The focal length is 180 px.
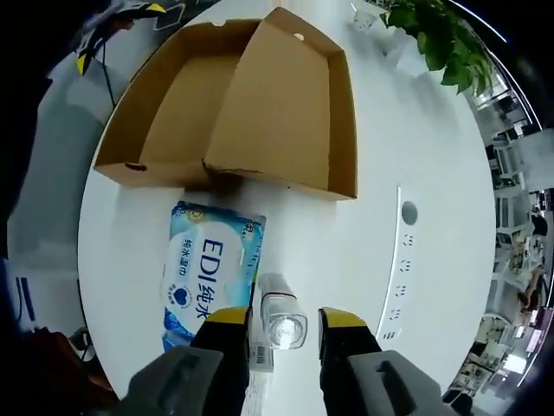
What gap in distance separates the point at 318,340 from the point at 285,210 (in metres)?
0.189

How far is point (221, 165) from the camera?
136 millimetres

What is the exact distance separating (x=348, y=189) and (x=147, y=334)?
1.181 ft

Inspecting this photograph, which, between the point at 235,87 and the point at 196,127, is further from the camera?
the point at 196,127

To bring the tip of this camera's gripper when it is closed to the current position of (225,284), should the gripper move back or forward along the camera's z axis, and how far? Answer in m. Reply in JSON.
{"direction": "forward", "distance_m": 0.020}

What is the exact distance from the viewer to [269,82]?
0.547ft

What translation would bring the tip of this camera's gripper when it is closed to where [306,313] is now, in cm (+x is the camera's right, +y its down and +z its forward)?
(1.7, 6.4, 9.4)

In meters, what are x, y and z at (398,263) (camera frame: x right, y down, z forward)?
(0.179, 0.063, 0.247)

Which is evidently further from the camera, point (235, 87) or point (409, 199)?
point (409, 199)

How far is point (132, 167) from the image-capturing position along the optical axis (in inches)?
4.92

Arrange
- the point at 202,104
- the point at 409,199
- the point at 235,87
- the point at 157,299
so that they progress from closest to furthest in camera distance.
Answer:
the point at 235,87
the point at 157,299
the point at 202,104
the point at 409,199

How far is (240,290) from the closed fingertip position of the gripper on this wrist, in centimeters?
6.2

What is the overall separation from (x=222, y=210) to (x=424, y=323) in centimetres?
42.7

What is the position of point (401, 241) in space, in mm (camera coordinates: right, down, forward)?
(184, 29, 250)

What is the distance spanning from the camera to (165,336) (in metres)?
0.157

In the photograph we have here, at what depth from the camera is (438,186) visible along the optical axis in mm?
275

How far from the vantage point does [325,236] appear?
0.759 ft

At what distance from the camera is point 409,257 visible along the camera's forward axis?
25.1cm

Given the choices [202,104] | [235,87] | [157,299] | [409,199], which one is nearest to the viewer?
[235,87]

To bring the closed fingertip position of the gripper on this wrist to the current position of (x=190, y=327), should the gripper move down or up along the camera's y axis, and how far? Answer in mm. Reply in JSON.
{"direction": "down", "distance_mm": 42}

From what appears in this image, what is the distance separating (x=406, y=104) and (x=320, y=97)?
0.237m

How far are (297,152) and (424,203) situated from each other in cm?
25.2

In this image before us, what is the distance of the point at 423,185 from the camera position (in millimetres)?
266

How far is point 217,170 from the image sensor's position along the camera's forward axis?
0.136 meters

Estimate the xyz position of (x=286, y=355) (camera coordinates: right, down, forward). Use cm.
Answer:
(0.0, 19.1, 21.3)

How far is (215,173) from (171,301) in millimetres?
125

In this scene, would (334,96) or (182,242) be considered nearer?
(182,242)
